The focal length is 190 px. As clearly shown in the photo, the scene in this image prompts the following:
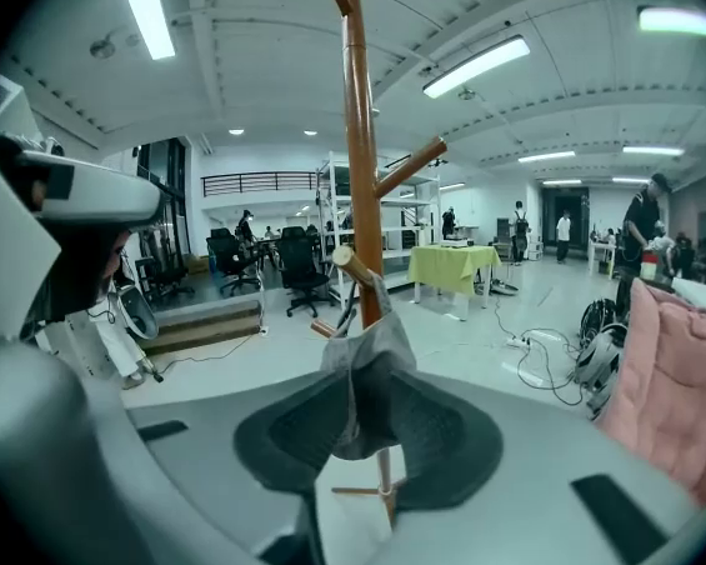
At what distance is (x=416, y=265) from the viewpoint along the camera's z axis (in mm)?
2133

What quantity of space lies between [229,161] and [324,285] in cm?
630.2

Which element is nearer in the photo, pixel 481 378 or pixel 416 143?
pixel 481 378

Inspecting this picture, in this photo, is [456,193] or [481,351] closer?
[481,351]

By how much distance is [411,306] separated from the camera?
223.6cm

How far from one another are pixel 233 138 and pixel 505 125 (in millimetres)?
6440

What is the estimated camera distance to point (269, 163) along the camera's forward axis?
225.50 inches

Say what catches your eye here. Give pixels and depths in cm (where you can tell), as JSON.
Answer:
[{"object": "peg", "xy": [346, 264], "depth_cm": 14.2}, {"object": "cap", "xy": [359, 366]}]

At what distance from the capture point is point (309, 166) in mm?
6151

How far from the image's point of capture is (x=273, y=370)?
1364mm

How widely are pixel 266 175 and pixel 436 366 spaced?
7.398 metres

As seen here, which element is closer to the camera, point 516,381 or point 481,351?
point 516,381

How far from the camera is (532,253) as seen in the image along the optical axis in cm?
384.1

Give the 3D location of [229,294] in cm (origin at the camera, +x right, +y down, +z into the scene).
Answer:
(-181.2, 18.0, 252.8)

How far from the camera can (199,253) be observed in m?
5.306

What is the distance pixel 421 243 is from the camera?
7.036ft

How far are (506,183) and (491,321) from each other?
4.233 meters

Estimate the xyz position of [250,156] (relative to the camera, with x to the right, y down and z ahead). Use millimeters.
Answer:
(-3668, -4337, 5476)
